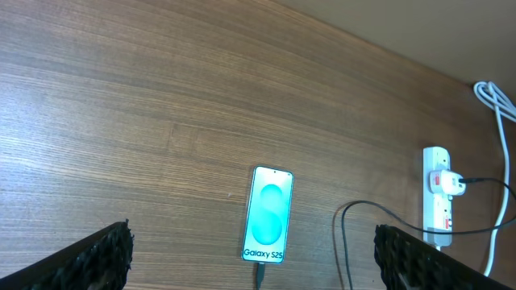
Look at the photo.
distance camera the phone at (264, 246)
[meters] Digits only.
0.404

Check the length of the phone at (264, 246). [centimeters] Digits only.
14.5

